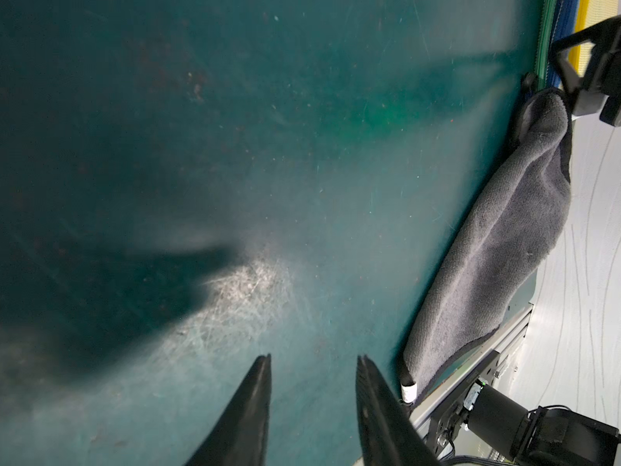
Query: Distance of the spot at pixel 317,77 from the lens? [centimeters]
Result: 11.6 cm, roughly.
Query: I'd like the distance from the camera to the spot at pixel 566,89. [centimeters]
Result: It's about 24.3 cm away.
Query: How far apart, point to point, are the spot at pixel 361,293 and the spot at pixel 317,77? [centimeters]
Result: About 12.3 cm, straight-line.
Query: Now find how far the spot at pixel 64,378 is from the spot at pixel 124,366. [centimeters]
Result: About 1.6 cm.
